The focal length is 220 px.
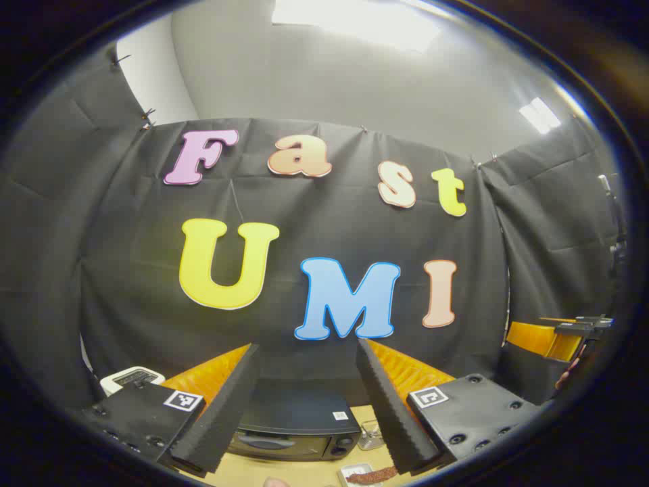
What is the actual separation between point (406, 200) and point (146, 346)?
123.0cm

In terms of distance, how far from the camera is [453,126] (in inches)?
70.74

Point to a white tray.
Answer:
(353, 471)

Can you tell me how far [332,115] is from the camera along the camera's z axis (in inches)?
78.08

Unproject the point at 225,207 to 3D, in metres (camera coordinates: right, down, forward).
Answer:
(-0.351, -0.149, 0.705)

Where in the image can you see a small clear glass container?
[370,435]

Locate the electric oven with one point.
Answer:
[293,429]

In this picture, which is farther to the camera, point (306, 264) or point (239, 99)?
point (239, 99)

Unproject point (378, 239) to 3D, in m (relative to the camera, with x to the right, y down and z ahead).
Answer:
(0.202, -0.016, 0.782)

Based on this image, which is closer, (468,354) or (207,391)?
(207,391)

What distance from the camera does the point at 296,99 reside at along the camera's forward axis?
1.801 m

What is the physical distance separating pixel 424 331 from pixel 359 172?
76.8cm

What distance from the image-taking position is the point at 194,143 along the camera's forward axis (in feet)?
2.456

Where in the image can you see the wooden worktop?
[276,471]

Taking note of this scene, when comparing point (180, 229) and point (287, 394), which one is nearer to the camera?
point (287, 394)

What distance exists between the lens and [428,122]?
6.075 ft

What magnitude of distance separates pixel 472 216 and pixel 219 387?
120.3cm

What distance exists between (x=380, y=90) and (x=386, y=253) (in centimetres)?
202.2

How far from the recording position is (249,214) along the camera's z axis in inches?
28.21

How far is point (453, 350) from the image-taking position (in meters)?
0.724

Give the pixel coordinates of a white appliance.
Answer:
(131, 378)

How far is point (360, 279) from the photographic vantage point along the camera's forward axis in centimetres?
73.4
